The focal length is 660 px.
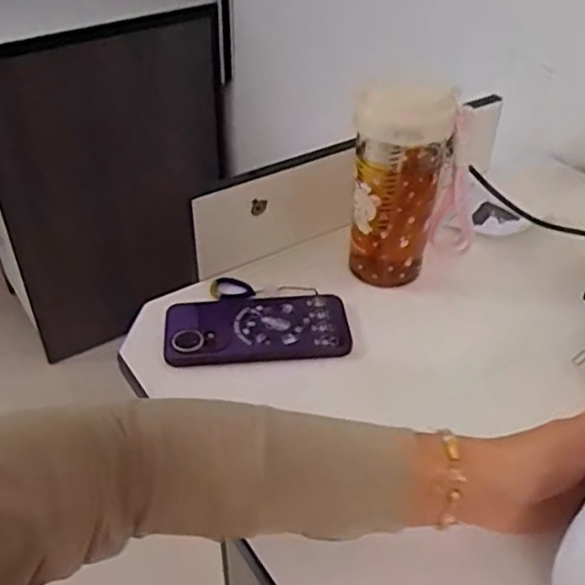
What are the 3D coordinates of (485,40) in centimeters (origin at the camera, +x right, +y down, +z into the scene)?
(27.7, -36.3, 99.0)

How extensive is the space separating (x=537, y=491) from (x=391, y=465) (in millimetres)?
83

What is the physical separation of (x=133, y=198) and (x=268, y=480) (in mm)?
1680

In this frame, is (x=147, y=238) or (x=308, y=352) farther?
(x=147, y=238)

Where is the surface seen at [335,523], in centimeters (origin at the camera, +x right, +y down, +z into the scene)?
(2.5, 13.5, 37.9)

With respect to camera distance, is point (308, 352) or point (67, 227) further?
point (67, 227)

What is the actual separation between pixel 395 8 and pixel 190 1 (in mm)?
413

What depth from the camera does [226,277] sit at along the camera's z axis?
25.72 inches

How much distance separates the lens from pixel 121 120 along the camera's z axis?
1632mm

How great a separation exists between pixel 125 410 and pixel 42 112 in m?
1.40

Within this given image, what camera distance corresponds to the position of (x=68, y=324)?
2.23 m

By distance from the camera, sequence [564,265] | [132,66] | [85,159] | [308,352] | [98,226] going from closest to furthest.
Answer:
[308,352] < [564,265] < [132,66] < [85,159] < [98,226]

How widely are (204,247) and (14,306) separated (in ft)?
4.41

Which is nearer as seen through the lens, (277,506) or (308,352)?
(277,506)

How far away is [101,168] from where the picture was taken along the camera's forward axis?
1.81 meters

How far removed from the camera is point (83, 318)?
2.25m

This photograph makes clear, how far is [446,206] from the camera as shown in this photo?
632 millimetres

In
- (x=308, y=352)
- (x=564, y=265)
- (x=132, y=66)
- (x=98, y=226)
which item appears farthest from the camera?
(x=98, y=226)

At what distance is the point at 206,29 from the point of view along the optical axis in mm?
1349

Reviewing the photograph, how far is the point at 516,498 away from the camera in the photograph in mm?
372

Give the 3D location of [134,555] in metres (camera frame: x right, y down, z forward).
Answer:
(-0.295, 0.491, 1.191)

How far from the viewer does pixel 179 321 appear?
59.6cm

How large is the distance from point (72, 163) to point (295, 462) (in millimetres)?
1598
